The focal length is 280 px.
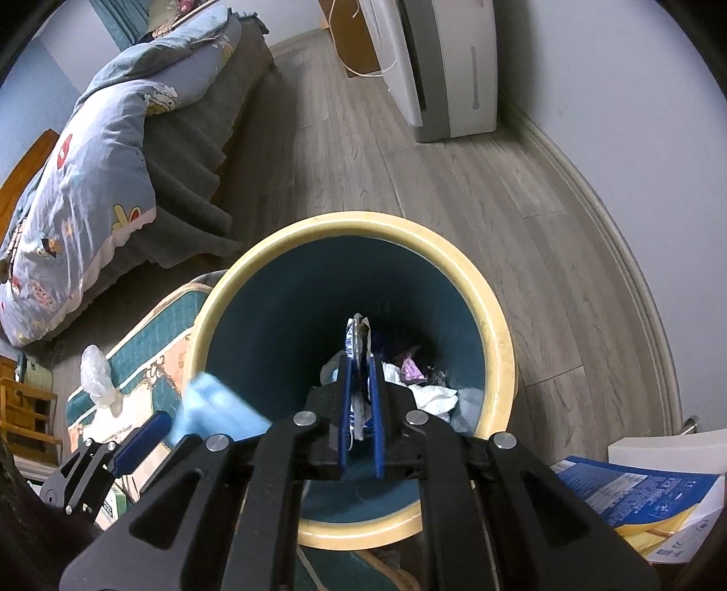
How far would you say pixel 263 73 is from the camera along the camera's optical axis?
113.6cm

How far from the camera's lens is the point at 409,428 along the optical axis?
0.244 feet

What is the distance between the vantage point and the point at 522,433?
13.15 inches

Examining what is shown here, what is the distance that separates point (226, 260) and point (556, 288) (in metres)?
0.709

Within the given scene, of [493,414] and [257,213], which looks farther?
[257,213]

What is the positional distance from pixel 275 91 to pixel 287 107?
33.0 cm

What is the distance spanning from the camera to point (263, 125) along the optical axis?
0.923m

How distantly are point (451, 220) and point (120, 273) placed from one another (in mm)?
804

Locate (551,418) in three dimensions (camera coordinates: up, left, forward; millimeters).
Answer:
(-188, -297, 328)

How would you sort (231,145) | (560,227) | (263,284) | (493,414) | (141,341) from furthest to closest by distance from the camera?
(231,145) > (560,227) > (141,341) > (263,284) > (493,414)

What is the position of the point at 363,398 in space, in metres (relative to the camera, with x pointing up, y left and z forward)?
(-0.043, -0.002, 0.115)

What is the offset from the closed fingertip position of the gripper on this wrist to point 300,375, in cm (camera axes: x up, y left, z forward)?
(-6.6, 8.0, 22.6)

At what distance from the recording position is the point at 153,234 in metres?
0.429

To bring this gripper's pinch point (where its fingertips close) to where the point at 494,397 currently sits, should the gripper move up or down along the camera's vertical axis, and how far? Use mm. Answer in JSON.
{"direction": "down", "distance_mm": 23}

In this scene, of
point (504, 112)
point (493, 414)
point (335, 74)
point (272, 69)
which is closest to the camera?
point (493, 414)

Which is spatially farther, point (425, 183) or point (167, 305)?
point (425, 183)

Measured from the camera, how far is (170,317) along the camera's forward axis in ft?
0.923

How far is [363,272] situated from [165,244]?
0.448 m

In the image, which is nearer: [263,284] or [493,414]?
[493,414]

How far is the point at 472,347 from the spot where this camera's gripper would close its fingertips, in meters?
0.106

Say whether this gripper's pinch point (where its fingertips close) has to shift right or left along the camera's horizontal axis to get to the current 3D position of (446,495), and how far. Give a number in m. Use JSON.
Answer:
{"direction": "right", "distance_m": 0.018}

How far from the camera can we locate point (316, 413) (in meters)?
0.083

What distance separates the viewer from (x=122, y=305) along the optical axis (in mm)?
725

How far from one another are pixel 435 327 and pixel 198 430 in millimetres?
239

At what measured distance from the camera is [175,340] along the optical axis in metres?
0.266

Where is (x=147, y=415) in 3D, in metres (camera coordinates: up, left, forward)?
(-0.142, 0.256, 0.242)

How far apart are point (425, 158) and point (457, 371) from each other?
1.757 feet
